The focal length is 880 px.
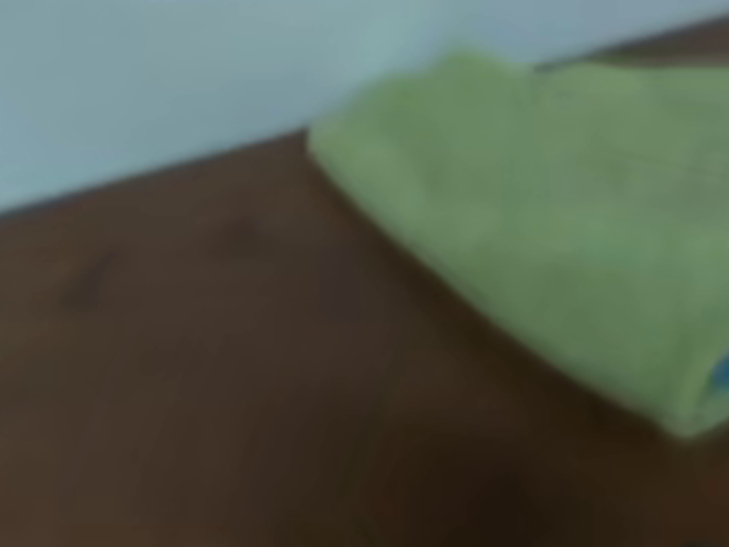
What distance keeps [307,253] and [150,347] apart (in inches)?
3.86

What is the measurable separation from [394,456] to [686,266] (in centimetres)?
14.1

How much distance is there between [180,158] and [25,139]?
0.096 m

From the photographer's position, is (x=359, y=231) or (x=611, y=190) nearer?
(x=611, y=190)

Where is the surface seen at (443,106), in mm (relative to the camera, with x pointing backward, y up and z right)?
(-509, 94, 42)

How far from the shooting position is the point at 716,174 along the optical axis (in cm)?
40.9

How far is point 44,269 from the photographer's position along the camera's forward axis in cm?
47.0

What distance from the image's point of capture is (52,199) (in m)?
0.513

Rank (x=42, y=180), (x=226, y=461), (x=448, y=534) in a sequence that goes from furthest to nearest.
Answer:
(x=42, y=180)
(x=226, y=461)
(x=448, y=534)

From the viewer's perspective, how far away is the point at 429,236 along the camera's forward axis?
44.7 cm

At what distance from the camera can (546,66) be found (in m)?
0.594

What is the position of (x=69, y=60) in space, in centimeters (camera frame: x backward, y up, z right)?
(-48.3, 12.2, -16.8)

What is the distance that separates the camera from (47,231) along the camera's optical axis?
492 millimetres

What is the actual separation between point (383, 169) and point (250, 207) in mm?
77

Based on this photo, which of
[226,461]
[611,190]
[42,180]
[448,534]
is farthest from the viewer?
[42,180]

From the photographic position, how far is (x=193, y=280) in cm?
45.7

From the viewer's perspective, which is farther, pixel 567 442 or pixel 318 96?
pixel 318 96

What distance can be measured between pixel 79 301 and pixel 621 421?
0.268 meters

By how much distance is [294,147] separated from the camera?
1.745ft

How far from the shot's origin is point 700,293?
37.1 cm

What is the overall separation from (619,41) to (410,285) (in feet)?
0.845

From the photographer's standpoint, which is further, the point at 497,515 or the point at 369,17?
the point at 369,17

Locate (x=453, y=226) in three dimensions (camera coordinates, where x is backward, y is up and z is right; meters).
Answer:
(-0.437, 0.023, 0.041)
